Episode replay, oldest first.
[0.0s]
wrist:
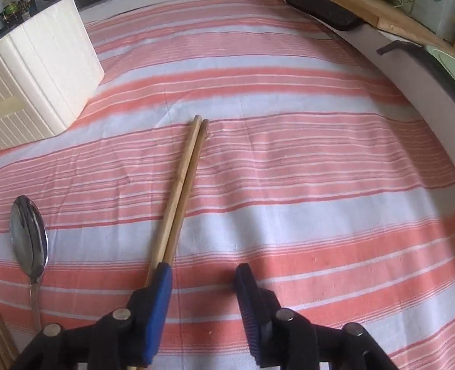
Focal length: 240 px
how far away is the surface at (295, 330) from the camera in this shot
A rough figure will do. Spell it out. Seven centimetres.
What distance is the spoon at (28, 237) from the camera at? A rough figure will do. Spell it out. Twelve centimetres.
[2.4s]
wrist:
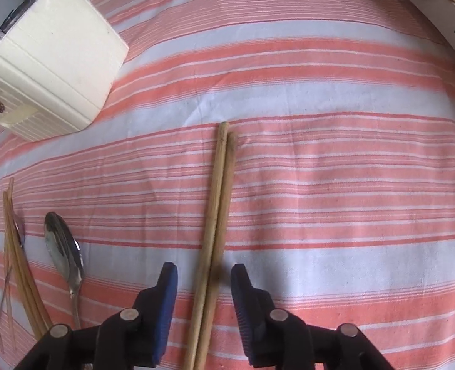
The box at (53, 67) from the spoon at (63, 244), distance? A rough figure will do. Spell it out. Fifteen centimetres.
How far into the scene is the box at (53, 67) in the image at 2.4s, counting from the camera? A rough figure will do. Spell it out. Fourteen centimetres.
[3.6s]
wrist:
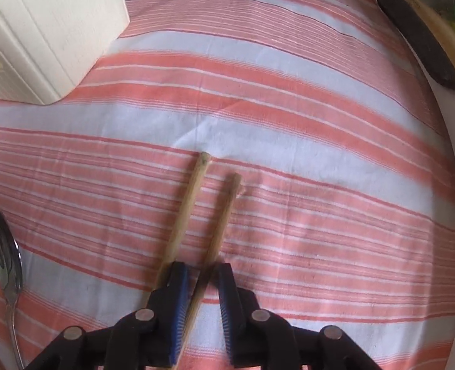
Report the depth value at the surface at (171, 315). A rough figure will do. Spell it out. Seven centimetres.
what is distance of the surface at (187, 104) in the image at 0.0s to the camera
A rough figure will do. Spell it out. Twenty centimetres.
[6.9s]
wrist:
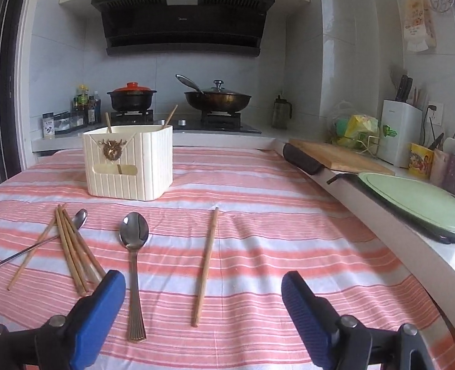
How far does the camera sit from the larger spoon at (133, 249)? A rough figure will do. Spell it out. Twenty-eight centimetres.
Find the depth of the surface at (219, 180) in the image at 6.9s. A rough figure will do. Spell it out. Fifty-three centimetres.
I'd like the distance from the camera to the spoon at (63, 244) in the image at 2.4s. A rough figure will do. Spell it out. Fourteen centimetres.
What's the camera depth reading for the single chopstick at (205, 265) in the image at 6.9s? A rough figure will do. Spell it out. Twenty-six centimetres.
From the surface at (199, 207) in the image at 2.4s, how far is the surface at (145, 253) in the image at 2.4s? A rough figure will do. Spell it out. Five centimetres.
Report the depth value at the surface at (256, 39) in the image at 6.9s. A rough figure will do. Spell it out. One hundred seventeen centimetres.
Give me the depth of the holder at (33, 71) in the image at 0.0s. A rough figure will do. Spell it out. Fourteen centimetres.
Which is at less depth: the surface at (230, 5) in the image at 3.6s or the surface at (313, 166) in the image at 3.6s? The surface at (313, 166) in the image at 3.6s.
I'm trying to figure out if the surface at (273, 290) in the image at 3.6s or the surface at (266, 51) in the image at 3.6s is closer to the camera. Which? The surface at (273, 290) in the image at 3.6s.
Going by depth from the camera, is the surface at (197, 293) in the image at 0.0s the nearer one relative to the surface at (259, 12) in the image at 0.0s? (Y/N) Y.
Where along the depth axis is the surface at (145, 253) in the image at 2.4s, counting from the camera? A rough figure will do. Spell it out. Fourteen centimetres.
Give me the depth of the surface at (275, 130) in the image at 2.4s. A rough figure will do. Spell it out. Fourteen centimetres.
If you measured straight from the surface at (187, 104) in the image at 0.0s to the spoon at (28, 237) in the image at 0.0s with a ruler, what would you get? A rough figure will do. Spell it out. Seventeen centimetres.
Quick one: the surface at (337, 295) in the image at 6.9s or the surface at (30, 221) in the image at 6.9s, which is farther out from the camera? The surface at (30, 221) in the image at 6.9s.
